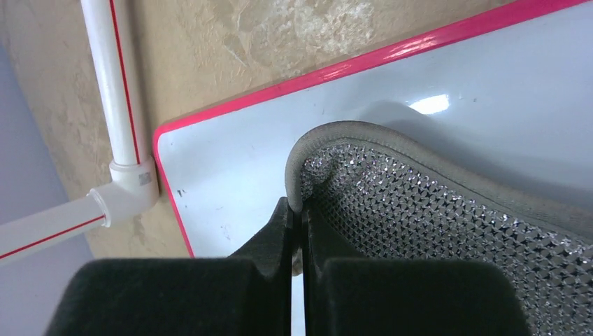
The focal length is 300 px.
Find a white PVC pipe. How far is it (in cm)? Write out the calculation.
Pixel: (40, 230)
Edges: (42, 211), (53, 244)
Size in pixels = sqrt((53 - 42)^2 + (244 - 211)^2) = 35 px
Physical size: about 2.5 cm
Depth = focal length * physical size / size in pixels = 300 * 2.5 / 35 = 21.4 cm
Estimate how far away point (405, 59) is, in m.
0.109
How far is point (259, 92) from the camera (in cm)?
15.9
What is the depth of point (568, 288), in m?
0.091
